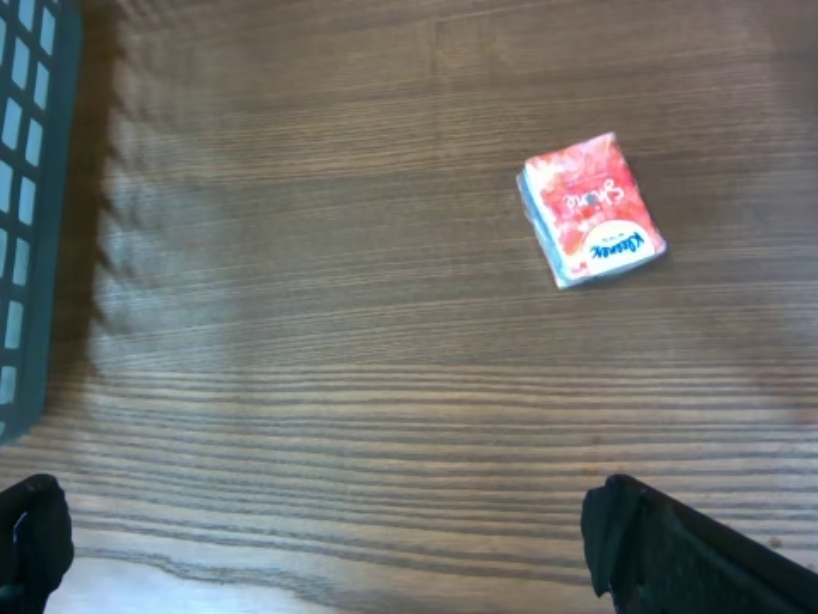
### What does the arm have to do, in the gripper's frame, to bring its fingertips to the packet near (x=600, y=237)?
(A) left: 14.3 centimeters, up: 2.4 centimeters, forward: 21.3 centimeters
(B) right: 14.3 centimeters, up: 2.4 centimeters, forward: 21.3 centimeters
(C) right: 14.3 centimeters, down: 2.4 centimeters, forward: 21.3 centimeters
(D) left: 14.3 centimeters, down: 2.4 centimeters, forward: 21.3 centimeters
C

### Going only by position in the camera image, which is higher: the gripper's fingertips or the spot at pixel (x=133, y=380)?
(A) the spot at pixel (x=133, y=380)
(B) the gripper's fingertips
A

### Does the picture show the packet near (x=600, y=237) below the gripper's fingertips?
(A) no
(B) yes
A

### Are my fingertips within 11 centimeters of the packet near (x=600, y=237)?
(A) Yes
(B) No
B

